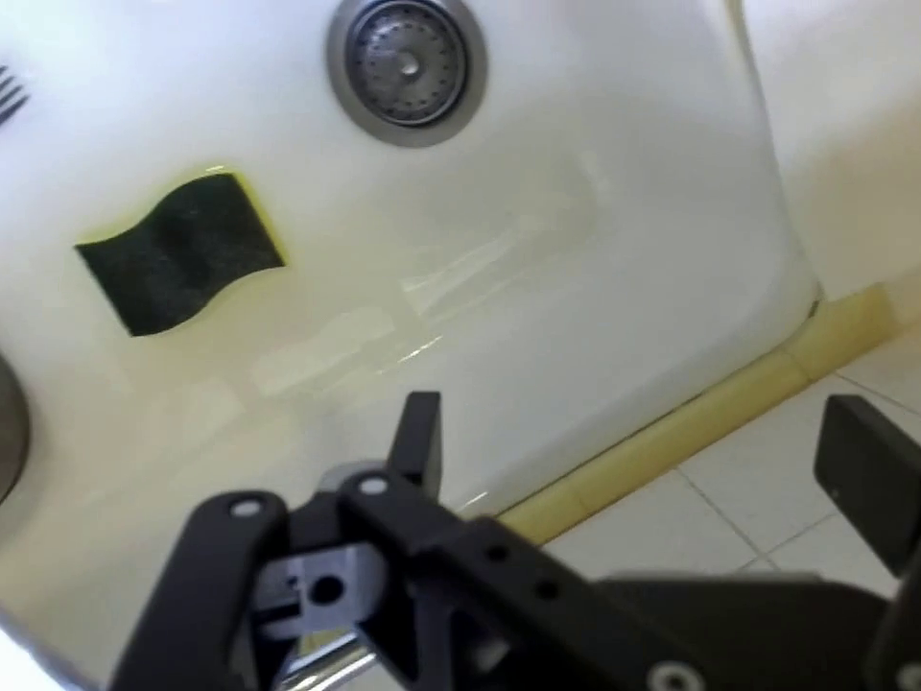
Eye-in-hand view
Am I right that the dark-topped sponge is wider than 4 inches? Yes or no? No
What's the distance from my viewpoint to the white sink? Approximately 18.1 inches
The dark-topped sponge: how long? Approximately 4.4 inches
